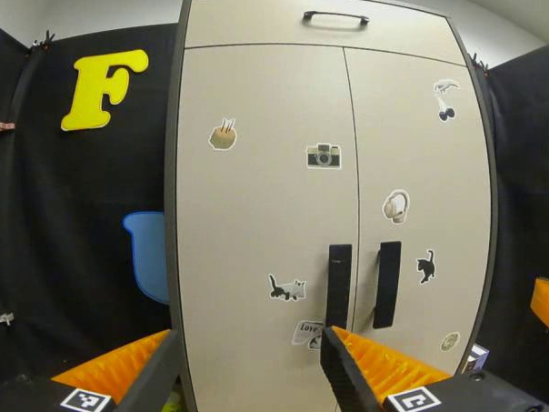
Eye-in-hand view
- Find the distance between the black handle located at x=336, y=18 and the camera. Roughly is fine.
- 400 mm
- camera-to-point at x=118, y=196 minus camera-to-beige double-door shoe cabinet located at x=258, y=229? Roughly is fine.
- 346 mm
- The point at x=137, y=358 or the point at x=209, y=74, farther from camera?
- the point at x=209, y=74
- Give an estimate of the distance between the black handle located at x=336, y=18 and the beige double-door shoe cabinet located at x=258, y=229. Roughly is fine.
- 427 mm
